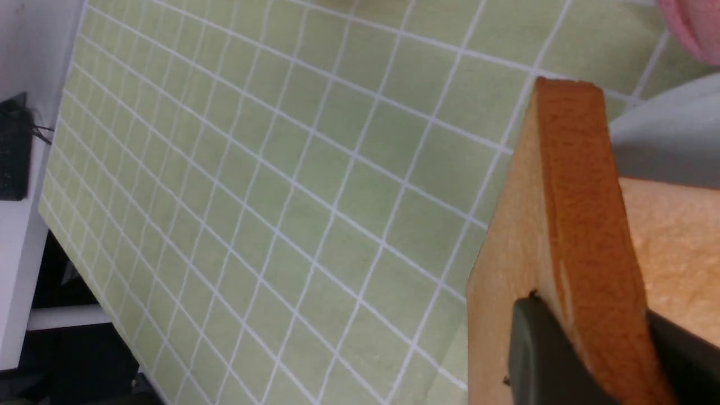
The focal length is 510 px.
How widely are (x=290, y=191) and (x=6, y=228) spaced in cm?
70.8

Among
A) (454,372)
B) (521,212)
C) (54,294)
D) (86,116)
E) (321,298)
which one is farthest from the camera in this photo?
(54,294)

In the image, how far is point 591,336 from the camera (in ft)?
0.33

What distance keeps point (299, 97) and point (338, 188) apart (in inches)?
3.39

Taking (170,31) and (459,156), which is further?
(170,31)

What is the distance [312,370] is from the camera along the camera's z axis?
1.156 feet

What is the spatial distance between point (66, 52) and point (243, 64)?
50.3 cm

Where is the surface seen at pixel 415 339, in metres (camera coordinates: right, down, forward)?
(0.026, 0.074, 0.296)

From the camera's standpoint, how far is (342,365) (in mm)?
333

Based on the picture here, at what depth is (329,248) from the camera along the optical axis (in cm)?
35.0

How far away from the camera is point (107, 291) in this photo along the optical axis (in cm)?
59.9

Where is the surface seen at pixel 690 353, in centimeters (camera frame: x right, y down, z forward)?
(5.2, 2.3, 8.3)

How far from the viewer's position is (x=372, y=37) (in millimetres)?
341

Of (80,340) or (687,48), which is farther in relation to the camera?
(80,340)

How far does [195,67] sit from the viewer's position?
1.640 feet

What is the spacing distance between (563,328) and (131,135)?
23.06 inches

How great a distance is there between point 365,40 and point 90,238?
483mm

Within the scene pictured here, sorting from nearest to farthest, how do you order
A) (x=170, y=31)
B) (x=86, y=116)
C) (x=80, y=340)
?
(x=170, y=31) < (x=86, y=116) < (x=80, y=340)

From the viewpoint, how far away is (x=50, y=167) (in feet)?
2.55

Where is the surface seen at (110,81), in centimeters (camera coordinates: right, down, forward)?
(-32.5, -16.2, 64.1)

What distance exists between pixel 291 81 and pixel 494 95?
0.18m

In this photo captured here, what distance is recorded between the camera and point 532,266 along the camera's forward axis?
130 mm

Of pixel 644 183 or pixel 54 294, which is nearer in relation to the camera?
pixel 644 183
